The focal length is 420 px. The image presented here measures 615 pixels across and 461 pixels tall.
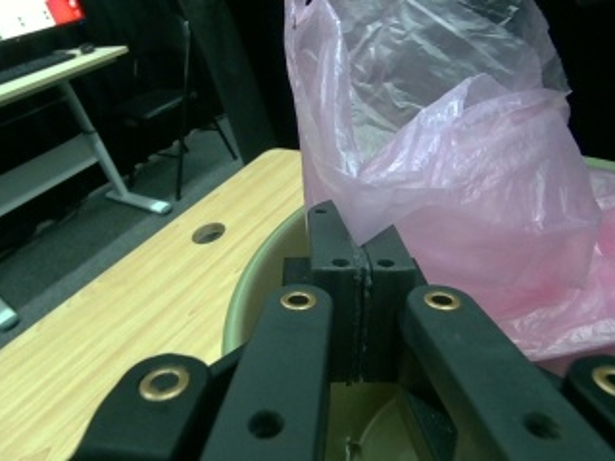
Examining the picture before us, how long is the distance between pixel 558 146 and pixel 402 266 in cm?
11.4

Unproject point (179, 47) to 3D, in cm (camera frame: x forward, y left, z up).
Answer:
(217.3, 66.6, 95.7)

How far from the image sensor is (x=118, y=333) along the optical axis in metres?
0.469

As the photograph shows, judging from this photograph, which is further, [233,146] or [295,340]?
[233,146]

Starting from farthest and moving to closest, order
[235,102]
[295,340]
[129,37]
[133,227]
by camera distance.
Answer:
1. [129,37]
2. [133,227]
3. [235,102]
4. [295,340]

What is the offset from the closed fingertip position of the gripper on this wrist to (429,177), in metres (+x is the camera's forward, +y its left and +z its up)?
(0.023, -0.029, 0.025)

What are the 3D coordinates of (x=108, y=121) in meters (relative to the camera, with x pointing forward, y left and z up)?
(2.032, 0.968, 0.529)

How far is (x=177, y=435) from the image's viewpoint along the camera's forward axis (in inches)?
1.97

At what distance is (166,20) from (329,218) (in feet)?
7.788

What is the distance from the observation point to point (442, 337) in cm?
6.6

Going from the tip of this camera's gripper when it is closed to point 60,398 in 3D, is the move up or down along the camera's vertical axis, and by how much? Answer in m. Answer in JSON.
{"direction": "down", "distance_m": 0.159}

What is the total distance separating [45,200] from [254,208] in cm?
184.0

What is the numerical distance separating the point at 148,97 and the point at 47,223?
2.625 feet

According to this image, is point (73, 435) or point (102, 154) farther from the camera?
point (102, 154)

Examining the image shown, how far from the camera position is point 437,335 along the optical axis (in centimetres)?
6.7

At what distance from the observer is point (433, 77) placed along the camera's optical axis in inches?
6.40

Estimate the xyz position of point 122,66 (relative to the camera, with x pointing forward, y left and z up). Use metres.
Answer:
(2.121, 0.944, 0.836)

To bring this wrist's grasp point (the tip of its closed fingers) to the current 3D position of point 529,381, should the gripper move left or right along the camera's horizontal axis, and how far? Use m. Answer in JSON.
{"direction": "right", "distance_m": 0.019}

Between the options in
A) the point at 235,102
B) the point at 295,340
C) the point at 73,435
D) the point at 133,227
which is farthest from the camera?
the point at 133,227

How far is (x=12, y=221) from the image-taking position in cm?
193.0

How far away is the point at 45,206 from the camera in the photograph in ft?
6.659

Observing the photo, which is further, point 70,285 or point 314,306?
point 70,285

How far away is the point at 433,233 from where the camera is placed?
0.139m

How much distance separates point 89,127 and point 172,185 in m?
0.454

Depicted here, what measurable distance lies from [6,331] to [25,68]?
1.005 m

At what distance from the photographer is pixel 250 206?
0.632 meters

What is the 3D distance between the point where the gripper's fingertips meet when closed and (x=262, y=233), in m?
0.463
